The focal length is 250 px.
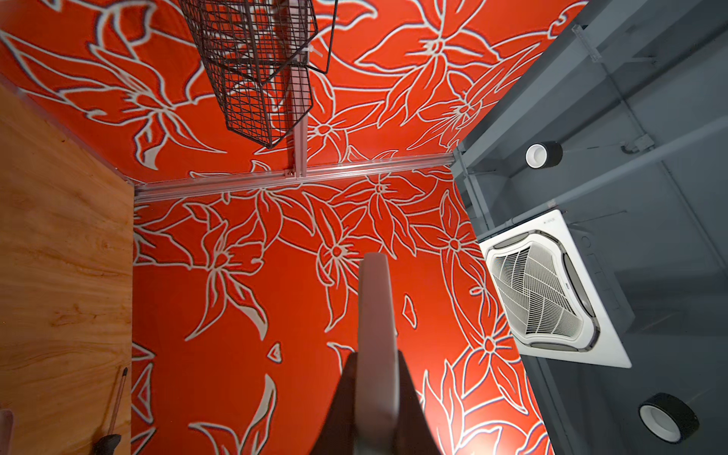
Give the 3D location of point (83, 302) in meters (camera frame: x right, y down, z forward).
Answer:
(-0.458, 0.125, 0.407)

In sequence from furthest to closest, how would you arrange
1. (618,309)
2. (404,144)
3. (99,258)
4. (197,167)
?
(618,309), (404,144), (197,167), (99,258)

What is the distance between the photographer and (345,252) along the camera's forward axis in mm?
749

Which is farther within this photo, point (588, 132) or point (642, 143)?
point (588, 132)

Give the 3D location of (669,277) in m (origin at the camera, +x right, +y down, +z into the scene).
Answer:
(2.149, 0.396, 1.829)

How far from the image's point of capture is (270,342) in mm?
631

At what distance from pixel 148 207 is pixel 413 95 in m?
0.722

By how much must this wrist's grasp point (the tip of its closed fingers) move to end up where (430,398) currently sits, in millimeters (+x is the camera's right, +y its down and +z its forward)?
(162, 394, 581)

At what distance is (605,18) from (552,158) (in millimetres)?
838

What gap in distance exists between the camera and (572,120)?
2270mm

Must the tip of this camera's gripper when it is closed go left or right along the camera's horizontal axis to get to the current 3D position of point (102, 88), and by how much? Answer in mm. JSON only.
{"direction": "left", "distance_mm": 429}

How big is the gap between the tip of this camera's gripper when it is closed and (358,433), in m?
0.031

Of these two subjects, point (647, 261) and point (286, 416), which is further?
point (647, 261)

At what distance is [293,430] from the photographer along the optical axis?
586mm

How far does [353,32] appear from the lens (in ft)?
1.407

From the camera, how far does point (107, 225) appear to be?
48.6 centimetres

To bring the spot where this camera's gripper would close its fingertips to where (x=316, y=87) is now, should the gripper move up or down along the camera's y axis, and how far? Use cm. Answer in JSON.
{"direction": "up", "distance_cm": 29.8}

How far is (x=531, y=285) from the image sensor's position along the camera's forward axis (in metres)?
1.968

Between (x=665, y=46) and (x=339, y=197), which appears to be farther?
(x=665, y=46)

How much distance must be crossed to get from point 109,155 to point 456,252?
90.8cm

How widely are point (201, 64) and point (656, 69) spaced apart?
8.954 feet

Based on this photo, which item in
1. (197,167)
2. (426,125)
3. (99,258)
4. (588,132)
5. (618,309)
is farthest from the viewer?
(588,132)

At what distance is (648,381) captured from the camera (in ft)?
6.560

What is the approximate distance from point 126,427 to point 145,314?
214mm

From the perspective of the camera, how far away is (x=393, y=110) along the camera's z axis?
63.4 cm

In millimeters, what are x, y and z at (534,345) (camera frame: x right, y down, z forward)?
(1298, 940, 2022)

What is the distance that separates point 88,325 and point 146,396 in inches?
9.41
